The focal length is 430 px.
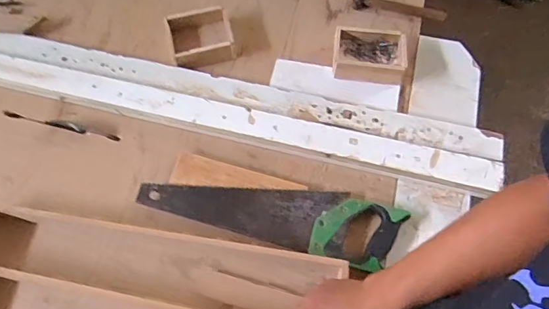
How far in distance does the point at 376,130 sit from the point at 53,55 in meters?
0.65

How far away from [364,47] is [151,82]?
0.41 meters

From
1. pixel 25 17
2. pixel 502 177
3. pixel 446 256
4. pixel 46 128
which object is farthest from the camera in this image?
pixel 25 17

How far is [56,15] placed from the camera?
0.89m

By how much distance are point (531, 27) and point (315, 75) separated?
54.05 inches

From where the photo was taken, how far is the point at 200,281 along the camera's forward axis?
678 millimetres

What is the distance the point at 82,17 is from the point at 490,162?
0.84 meters

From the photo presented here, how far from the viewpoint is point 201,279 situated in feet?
2.22

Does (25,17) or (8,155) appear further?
(25,17)

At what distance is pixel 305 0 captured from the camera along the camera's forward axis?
90.7cm

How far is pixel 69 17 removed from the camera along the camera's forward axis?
89.0 centimetres

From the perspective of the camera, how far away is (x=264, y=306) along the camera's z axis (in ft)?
2.17

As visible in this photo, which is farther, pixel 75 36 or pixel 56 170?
pixel 75 36

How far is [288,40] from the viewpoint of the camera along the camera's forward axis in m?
0.87

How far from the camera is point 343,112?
0.78 m

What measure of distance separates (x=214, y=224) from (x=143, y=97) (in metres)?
0.28

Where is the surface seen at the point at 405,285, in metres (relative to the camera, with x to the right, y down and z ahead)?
(0.151, 0.153, 0.514)

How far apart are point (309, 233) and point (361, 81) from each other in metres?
0.31

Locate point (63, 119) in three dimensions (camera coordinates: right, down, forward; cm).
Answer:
(-40.7, -6.9, 79.6)

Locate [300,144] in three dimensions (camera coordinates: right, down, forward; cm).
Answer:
(4.2, -1.8, 73.6)

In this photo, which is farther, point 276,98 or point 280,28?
point 280,28

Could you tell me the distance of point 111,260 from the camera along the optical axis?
676mm

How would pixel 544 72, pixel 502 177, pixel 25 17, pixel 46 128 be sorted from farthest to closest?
pixel 544 72 → pixel 25 17 → pixel 46 128 → pixel 502 177
